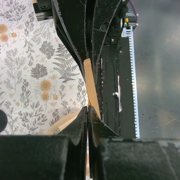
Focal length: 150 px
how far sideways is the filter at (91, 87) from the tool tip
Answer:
right: 0.4 cm
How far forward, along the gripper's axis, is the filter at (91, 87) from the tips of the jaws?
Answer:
1.9 cm
